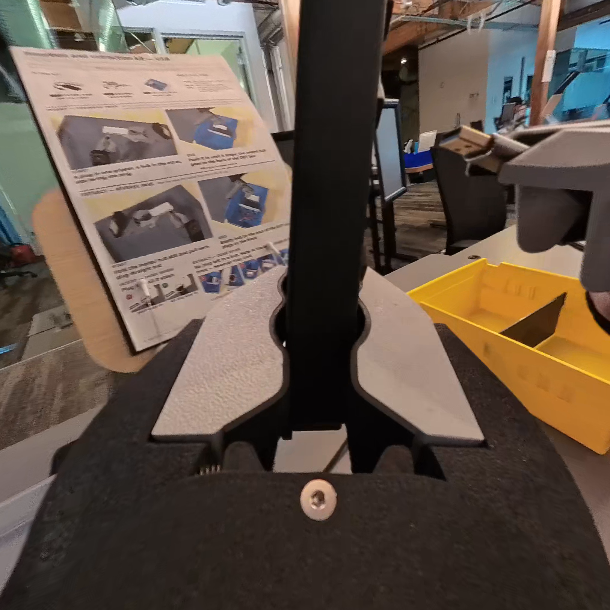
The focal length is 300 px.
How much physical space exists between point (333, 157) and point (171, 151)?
0.422 metres

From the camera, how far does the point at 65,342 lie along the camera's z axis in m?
2.512

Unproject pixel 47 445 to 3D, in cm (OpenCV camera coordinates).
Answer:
(-37.5, 20.4, 48.4)

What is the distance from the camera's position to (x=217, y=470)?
6.9 centimetres

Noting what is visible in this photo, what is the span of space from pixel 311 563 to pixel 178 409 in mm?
41

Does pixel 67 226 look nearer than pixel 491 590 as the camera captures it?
No

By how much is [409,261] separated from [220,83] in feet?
8.005

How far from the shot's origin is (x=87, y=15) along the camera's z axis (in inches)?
105.75

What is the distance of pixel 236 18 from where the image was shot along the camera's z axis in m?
3.285

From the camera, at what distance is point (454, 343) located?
0.278 ft

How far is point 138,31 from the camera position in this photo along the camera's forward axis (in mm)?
2967

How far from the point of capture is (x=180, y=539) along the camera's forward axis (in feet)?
0.158

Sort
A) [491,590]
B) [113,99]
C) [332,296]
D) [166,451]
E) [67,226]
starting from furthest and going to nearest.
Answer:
1. [113,99]
2. [67,226]
3. [332,296]
4. [166,451]
5. [491,590]

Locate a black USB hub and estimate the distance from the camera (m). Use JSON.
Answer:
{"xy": [338, 114], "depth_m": 0.073}

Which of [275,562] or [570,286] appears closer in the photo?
[275,562]

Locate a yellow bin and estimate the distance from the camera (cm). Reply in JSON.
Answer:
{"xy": [527, 348], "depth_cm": 32.8}

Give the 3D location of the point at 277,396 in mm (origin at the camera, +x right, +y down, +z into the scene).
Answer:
(-6, 21, 72)

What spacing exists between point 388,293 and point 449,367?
36 mm

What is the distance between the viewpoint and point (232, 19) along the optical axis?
10.730 ft
